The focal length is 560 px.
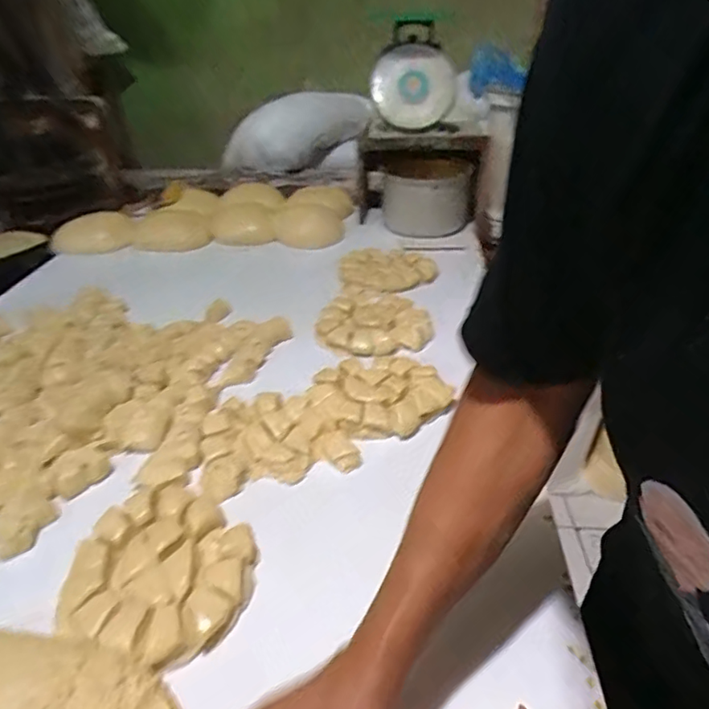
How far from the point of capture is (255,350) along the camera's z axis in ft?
2.980

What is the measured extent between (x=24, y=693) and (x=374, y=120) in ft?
4.340

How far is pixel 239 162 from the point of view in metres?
2.186

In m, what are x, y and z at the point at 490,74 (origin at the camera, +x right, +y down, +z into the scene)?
(0.376, -0.774, 1.542)

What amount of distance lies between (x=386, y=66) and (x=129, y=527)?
47.75 inches

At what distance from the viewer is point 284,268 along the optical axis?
4.869 feet

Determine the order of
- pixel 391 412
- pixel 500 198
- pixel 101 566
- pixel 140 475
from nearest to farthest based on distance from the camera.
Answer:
1. pixel 101 566
2. pixel 140 475
3. pixel 391 412
4. pixel 500 198

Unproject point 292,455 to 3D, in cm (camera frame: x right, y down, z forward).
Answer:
(-7.7, 12.4, 68.9)

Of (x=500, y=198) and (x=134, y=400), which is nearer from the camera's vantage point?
(x=134, y=400)

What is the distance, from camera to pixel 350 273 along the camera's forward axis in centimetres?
113.2

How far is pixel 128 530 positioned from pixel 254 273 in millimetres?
967

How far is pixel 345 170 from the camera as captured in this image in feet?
6.544

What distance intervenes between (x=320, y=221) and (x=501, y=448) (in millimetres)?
1179

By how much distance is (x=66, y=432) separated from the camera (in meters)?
0.707

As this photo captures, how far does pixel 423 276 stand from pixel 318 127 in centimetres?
129.0

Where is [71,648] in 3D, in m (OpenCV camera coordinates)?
(-0.238, 0.247, 0.470)

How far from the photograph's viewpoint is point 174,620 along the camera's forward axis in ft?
1.660

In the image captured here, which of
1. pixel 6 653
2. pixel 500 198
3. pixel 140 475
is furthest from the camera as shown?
pixel 500 198

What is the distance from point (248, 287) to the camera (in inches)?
58.33

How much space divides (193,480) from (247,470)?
0.227 feet

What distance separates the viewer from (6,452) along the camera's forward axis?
694 millimetres

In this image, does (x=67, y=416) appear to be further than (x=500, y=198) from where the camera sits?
No

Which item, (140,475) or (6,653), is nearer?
(6,653)
